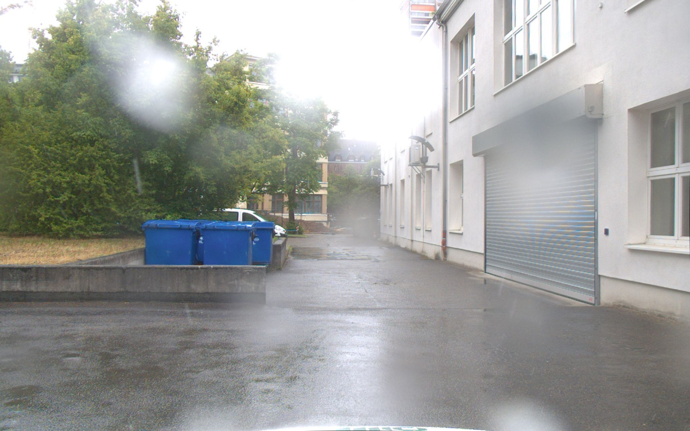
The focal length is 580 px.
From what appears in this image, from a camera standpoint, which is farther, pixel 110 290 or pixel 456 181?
pixel 456 181

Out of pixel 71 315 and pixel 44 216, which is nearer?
pixel 71 315

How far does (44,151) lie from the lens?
1676 cm

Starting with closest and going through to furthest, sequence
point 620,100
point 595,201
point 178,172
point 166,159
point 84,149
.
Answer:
point 620,100
point 595,201
point 84,149
point 166,159
point 178,172

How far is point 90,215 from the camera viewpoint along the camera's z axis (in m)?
17.7

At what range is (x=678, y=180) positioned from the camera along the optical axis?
874 cm

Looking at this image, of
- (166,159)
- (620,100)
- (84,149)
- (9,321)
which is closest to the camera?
(9,321)

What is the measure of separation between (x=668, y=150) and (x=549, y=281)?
3620 millimetres

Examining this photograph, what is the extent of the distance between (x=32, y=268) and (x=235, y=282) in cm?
307

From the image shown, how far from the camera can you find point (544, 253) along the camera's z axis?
41.7 ft

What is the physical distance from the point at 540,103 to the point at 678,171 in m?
4.35

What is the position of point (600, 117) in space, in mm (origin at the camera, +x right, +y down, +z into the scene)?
(4374, -1575, 10150)

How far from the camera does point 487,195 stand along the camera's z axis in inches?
653

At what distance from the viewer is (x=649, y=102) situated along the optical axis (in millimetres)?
8913

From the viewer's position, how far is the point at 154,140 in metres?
17.8

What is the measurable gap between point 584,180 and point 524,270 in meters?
3.44

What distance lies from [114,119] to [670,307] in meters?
17.5

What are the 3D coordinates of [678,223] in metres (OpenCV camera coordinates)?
(4.92, 0.16, 8.71)

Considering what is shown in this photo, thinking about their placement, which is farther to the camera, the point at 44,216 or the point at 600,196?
the point at 44,216

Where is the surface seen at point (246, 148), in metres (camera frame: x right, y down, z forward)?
(-3.69, -2.12, 20.48)

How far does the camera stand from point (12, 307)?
28.4 ft

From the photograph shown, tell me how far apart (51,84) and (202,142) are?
17.4ft

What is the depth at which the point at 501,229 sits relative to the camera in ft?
50.5
